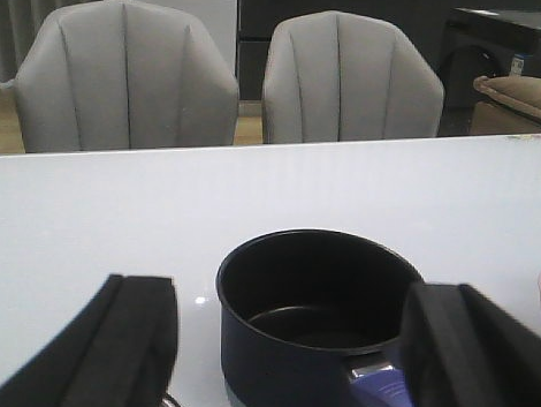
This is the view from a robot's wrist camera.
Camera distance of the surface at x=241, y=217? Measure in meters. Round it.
Around 0.73 m.
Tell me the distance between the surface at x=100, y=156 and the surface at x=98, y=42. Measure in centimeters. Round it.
Around 50 cm.
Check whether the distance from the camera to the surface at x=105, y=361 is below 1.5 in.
No.
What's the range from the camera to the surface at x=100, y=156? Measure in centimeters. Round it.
Around 89 cm.
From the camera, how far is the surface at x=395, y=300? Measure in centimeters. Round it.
Around 48 cm.
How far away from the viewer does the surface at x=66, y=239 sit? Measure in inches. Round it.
Around 26 in.
